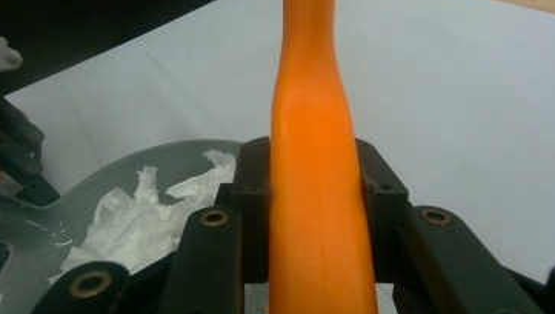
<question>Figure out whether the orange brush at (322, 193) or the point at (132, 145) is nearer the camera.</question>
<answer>The orange brush at (322, 193)</answer>
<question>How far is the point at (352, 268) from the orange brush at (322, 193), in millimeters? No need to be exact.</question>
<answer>19 mm</answer>
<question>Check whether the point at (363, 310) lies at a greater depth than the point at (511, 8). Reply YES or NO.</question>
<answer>NO</answer>
